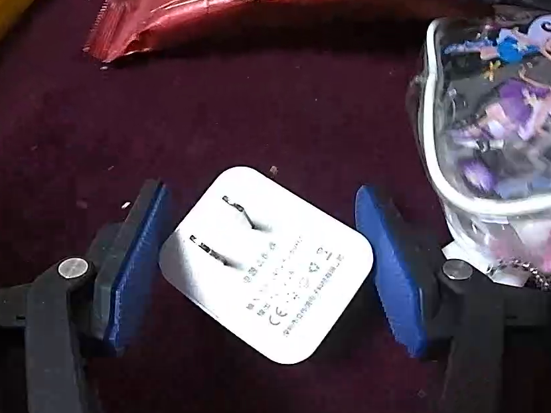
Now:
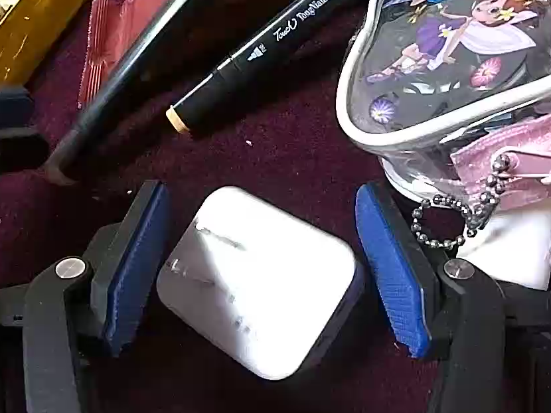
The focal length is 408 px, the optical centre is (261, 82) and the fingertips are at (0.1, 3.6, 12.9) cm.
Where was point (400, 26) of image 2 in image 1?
[474, 79]
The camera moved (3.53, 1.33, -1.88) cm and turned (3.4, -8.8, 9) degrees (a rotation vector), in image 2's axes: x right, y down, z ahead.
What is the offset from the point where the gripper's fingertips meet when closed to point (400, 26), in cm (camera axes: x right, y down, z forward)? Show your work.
Match in image 1: (474, 79)
Lens distortion: too large to triangulate
Depth by eye: about 11.7 cm
Right of the camera: about 4.2 cm
Down from the camera: about -1.7 cm
Offset = (right, down, depth) - fingertips = (4.2, -1.7, 11.7) - (0.1, 3.6, 12.9) = (4.1, -5.3, -1.2) cm
Between the fingers? no
